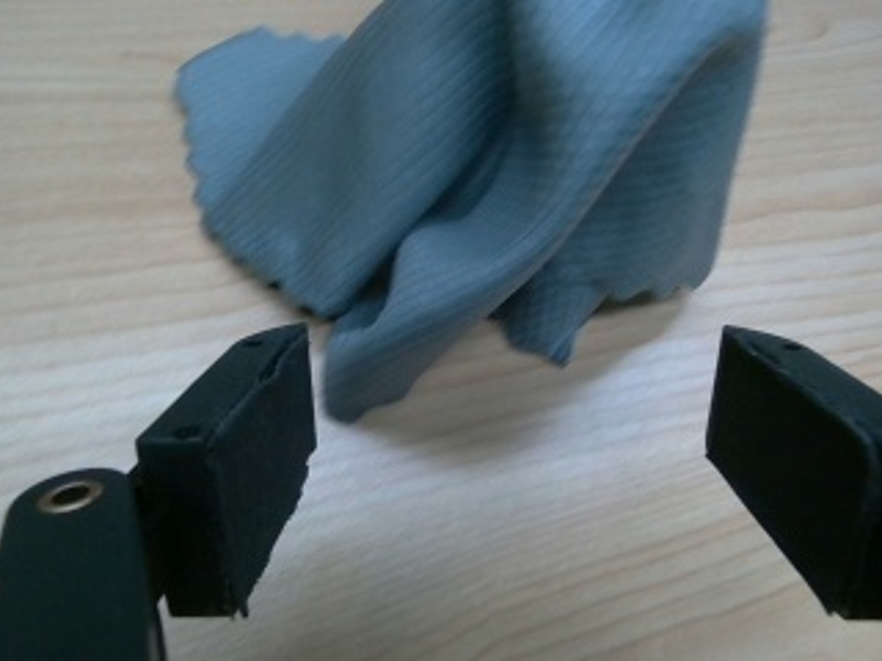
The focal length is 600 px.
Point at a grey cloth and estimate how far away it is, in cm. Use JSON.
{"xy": [464, 163], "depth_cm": 12.5}
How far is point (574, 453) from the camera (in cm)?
14.0
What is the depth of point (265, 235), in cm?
15.2
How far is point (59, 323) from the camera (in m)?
0.141
